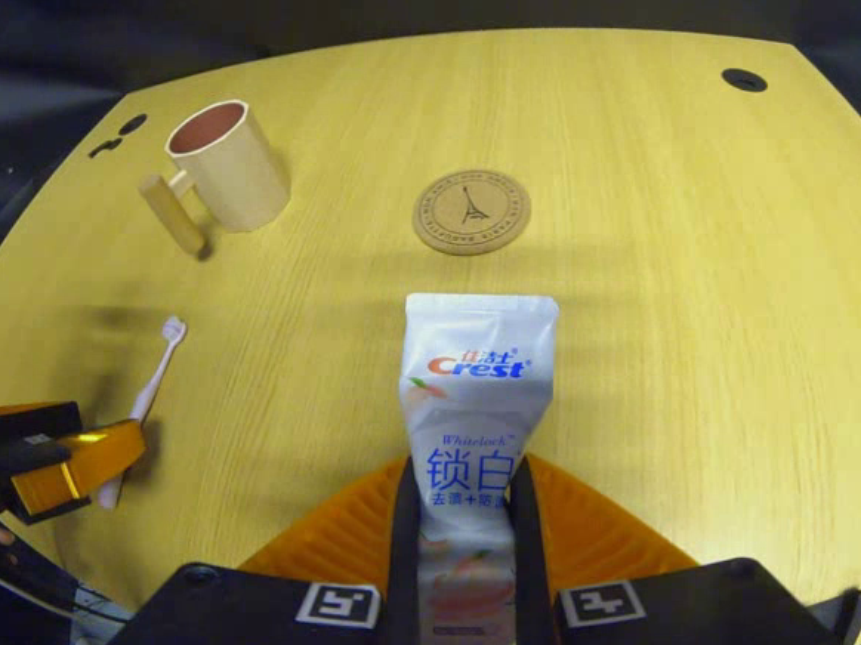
Right or left: which way would the toothbrush seen at (172, 324) need to move to be horizontally centred in the frame? Right
In the wrist camera image, does the round cork coaster seen at (475, 206) need to be moved right or left to be at the cup seen at (218, 151)? Left
Compared with 20 centimeters, is the round cork coaster seen at (475, 206) wider? Yes or no? No
Toward the toothpaste seen at (468, 435), does the cup seen at (218, 151) need to move up or down in the image? Down
Seen from the wrist camera, is moving the cup seen at (218, 151) toward the toothpaste seen at (468, 435) a move to the right or to the left? Right
Answer farther or closer: relative to the camera, which way must the toothpaste seen at (468, 435) move to reach the toothbrush seen at (172, 324)? Farther
Which direction on screen, down or up, brings the toothbrush seen at (172, 324) to the cup seen at (218, 151)? Up
Take the round cork coaster seen at (475, 206) as the reference point: in the frame, is the toothbrush seen at (172, 324) up or down from it? Down
